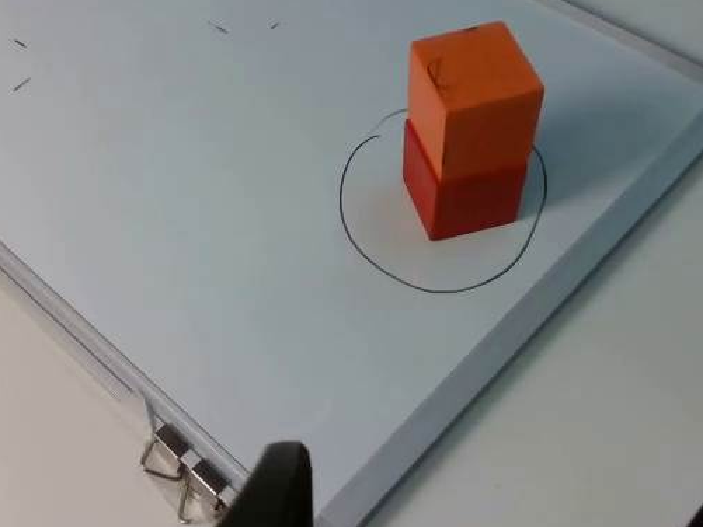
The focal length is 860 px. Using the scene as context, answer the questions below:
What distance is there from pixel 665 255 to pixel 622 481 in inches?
5.43

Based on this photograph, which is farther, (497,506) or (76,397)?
(76,397)

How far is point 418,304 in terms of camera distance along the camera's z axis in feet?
1.496

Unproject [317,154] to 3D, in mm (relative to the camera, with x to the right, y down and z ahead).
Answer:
(-20, -66, 520)

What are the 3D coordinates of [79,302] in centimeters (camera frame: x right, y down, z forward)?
(-14.6, 2.1, 46.5)

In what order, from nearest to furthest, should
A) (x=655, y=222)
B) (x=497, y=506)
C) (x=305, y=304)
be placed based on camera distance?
(x=497, y=506) → (x=305, y=304) → (x=655, y=222)

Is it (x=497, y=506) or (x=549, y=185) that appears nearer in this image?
(x=497, y=506)

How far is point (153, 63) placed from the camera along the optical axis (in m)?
0.573

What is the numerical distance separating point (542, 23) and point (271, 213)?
0.240 metres

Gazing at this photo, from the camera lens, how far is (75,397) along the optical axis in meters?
0.438

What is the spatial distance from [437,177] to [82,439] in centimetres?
22.0

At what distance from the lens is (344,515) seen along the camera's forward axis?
39.3 centimetres

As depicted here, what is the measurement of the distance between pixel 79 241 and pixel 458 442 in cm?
23.9

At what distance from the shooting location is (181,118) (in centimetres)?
54.2

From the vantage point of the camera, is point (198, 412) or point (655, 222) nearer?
point (198, 412)

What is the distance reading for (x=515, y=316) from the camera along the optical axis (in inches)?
17.78

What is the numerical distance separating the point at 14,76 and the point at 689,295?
1.441ft

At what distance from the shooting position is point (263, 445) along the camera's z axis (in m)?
0.413

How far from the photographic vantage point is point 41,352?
0.454 m

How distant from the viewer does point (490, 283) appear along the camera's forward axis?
46.3cm

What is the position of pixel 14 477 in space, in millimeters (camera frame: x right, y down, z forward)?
(-161, 102, 415)

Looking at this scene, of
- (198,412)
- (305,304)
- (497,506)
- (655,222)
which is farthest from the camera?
(655,222)

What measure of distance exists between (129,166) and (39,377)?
0.466 ft
